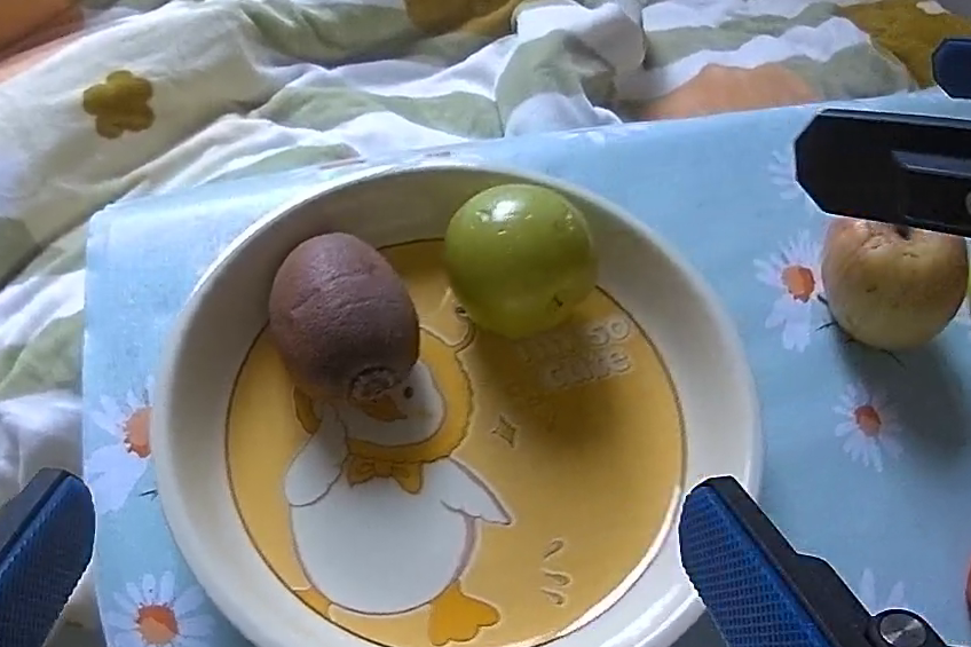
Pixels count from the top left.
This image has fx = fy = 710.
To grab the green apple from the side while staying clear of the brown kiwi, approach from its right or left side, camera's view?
right
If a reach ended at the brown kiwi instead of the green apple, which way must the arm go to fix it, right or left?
right
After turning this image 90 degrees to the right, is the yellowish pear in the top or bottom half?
bottom
